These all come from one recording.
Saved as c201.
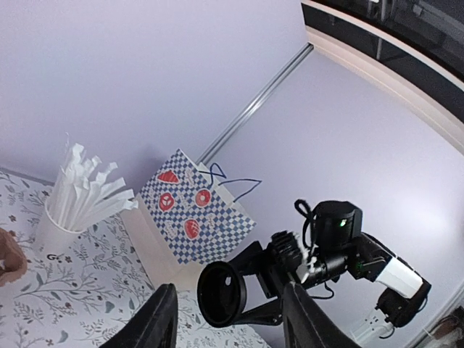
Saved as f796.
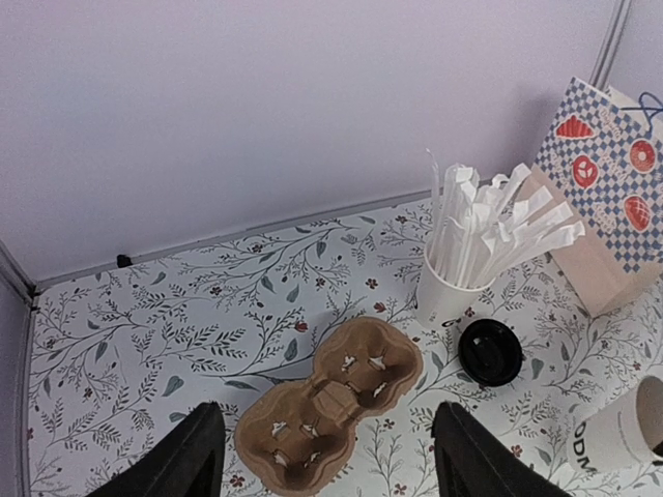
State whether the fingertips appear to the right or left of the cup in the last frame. left
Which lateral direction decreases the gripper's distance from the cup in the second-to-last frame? left
